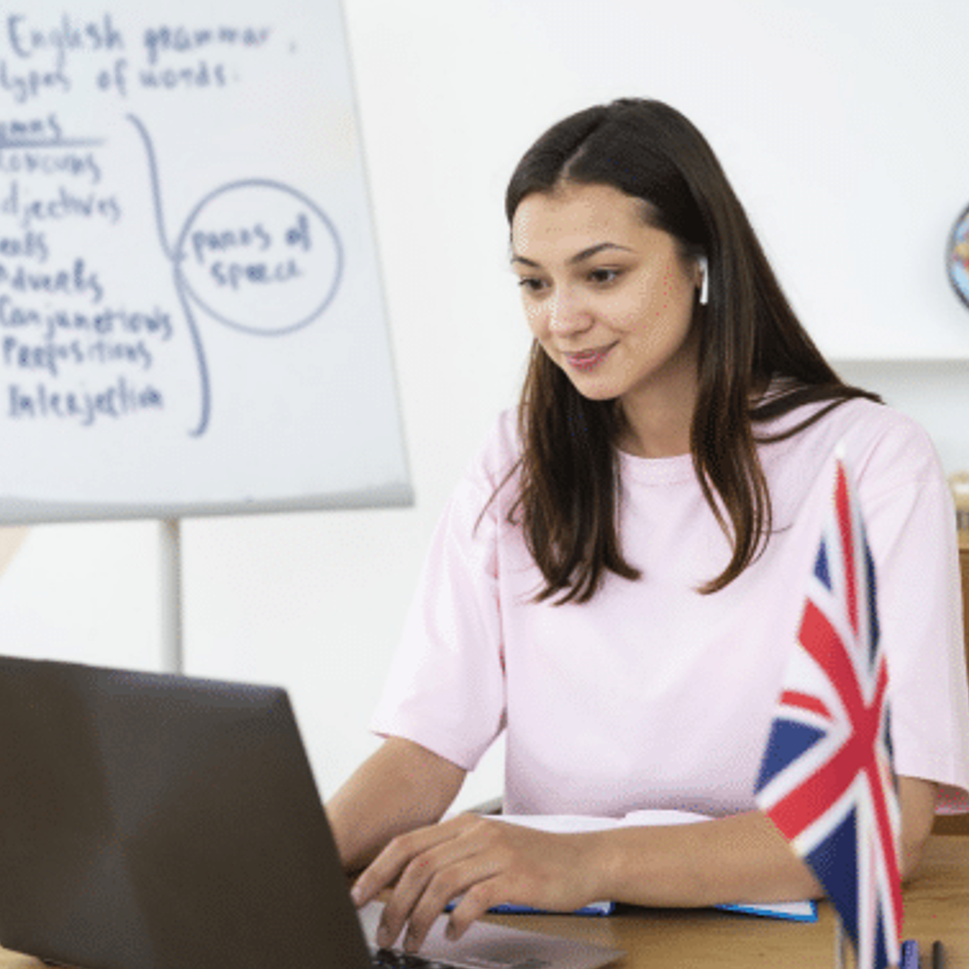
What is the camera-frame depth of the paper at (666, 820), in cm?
116.2
